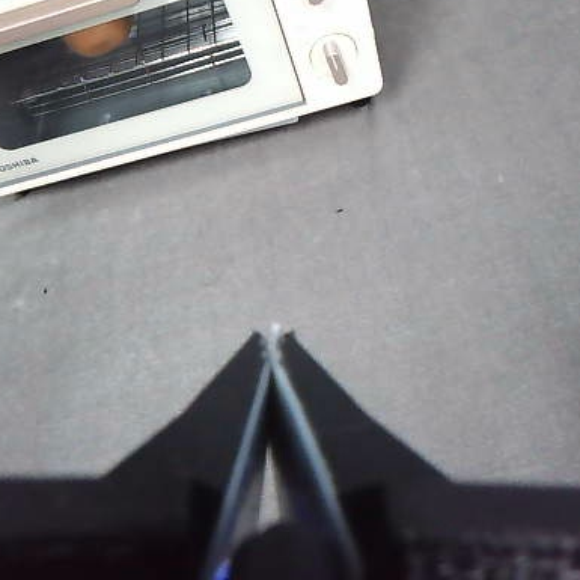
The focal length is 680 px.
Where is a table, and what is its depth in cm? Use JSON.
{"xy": [506, 234], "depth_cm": 47.5}
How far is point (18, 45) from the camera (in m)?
0.49
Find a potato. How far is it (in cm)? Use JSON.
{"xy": [95, 39], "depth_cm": 49.7}
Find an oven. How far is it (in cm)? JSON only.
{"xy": [130, 121], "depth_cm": 55.7}
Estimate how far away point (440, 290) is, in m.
0.46
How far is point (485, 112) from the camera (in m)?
0.55
